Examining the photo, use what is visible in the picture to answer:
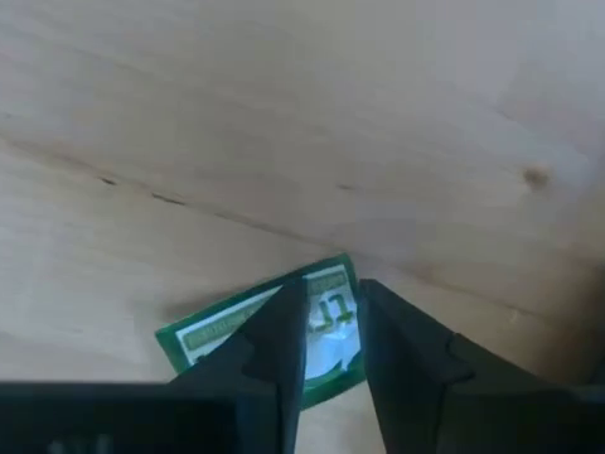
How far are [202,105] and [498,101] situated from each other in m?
0.062

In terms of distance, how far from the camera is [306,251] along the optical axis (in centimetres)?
9.5

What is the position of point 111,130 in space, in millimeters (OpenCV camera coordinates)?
(-38, -19, 80)

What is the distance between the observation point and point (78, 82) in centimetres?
7.6

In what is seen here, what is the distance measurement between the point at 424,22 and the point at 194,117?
0.162 ft

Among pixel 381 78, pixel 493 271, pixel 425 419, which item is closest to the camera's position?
pixel 425 419

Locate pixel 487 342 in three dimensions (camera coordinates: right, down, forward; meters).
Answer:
(0.051, 0.032, 0.113)

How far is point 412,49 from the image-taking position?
0.082 meters

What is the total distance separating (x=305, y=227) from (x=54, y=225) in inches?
2.12

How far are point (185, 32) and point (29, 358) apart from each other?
0.274 feet

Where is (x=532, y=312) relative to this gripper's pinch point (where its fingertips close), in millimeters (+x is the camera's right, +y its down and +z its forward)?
(54, 5, 2)

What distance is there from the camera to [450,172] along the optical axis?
9.3 centimetres

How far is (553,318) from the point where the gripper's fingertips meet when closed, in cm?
6.1

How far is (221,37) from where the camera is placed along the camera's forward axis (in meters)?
0.077

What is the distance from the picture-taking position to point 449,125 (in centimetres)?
8.9

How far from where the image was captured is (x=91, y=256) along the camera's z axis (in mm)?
89

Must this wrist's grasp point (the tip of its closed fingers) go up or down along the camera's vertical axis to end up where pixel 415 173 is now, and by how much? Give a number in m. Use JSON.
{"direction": "up", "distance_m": 0.030}

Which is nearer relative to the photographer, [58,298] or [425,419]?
[425,419]

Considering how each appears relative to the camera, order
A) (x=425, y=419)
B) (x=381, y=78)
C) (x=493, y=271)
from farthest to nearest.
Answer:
(x=493, y=271) → (x=381, y=78) → (x=425, y=419)

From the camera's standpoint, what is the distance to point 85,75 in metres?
0.076

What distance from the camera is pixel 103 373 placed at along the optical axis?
0.329 ft

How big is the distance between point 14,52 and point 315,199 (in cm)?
6.4

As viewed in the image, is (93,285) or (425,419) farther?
(93,285)

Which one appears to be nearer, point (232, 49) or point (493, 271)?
point (232, 49)

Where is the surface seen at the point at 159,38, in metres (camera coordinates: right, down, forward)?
(-0.027, -0.035, 0.075)

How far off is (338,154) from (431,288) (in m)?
0.043

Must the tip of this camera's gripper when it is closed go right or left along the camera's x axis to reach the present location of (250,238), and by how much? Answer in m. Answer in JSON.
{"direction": "left", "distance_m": 0.020}
